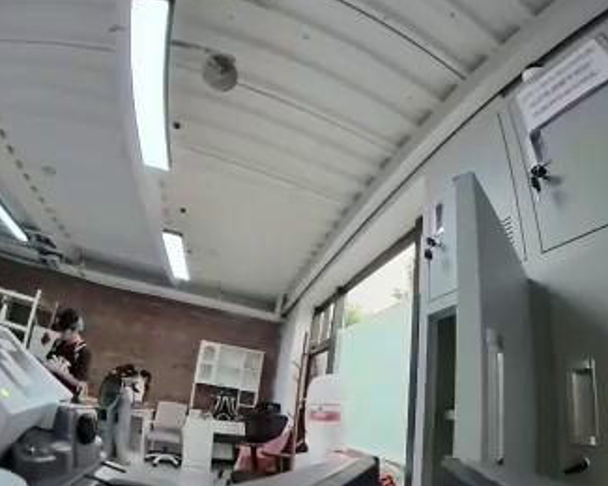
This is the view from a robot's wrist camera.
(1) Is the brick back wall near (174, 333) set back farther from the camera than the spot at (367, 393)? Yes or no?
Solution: yes
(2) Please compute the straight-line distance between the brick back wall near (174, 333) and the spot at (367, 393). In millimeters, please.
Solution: About 3551 millimeters, straight-line.
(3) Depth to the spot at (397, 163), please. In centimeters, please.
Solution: Its depth is about 195.8 centimeters.
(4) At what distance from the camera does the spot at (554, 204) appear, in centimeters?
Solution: 33.5 centimeters.
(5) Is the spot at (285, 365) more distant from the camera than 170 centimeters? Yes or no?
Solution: yes
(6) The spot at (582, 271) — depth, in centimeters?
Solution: It's roughly 25.1 centimeters from the lens.
